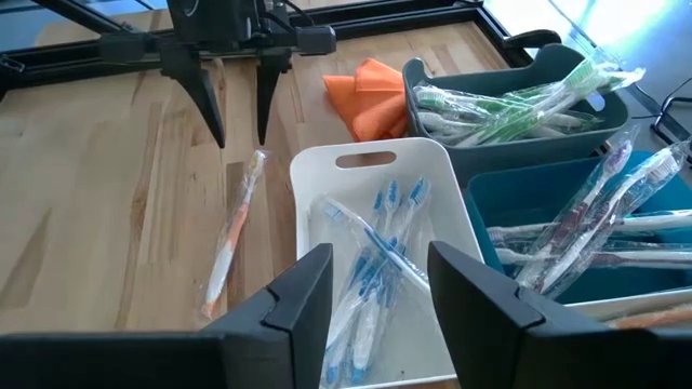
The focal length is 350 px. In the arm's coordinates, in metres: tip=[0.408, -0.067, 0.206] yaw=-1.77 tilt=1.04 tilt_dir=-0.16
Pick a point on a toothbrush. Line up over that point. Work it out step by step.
Toothbrush: at (662, 166)
Going straight down, the gripper lands at: (383, 384)
Offset right in the picture ≈ 0.238 m
Offset up in the picture ≈ 0.145 m
Picture right, in the arm's axes = (cos(yaw), sin(yaw)) = (cos(-1.77), sin(-1.77)) = (-0.198, -0.980)
Picture up, in the arm's axes = (-sin(yaw), cos(yaw)) = (0.980, -0.198)
Move = offset right × picture right + offset up × picture up = 0.238 × (-0.198, -0.980) + 0.145 × (0.980, -0.198) = (0.095, -0.262) m
Goal = tip + move = (0.408, -0.067) + (0.095, -0.262) = (0.503, -0.329) m
Length of the move = √(0.095² + (-0.262)²) = 0.279 m
Lined up before moving (within 0.02 m)? 0.279 ≥ 0.02, so no
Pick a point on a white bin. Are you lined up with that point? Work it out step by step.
White bin: at (414, 362)
Going straight down, the gripper lands at: (383, 384)
Offset right in the picture ≈ 0.025 m
Offset up in the picture ≈ 0.014 m
Picture right, in the arm's axes = (cos(yaw), sin(yaw)) = (cos(-1.77), sin(-1.77)) = (-0.198, -0.980)
Picture up, in the arm's axes = (-sin(yaw), cos(yaw)) = (0.980, -0.198)
Move = offset right × picture right + offset up × picture up = 0.025 × (-0.198, -0.980) + 0.014 × (0.980, -0.198) = (0.009, -0.027) m
Goal = tip + move = (0.408, -0.067) + (0.009, -0.027) = (0.417, -0.094) m
Length of the move = √(0.009² + (-0.027)²) = 0.028 m
Lined up (within 0.02 m)? 0.028 ≥ 0.02, so no
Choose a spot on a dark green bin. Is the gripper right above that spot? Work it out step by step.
Dark green bin: at (483, 158)
Going straight down, the gripper lands at: (383, 384)
Offset right in the picture ≈ 0.098 m
Offset up in the picture ≈ 0.169 m
Picture right, in the arm's axes = (cos(yaw), sin(yaw)) = (cos(-1.77), sin(-1.77)) = (-0.198, -0.980)
Picture up, in the arm's axes = (-sin(yaw), cos(yaw)) = (0.980, -0.198)
Move = offset right × picture right + offset up × picture up = 0.098 × (-0.198, -0.980) + 0.169 × (0.980, -0.198) = (0.146, -0.130) m
Goal = tip + move = (0.408, -0.067) + (0.146, -0.130) = (0.554, -0.197) m
Length of the move = √(0.146² + (-0.130)²) = 0.195 m
Lined up (within 0.02 m)? 0.195 ≥ 0.02, so no
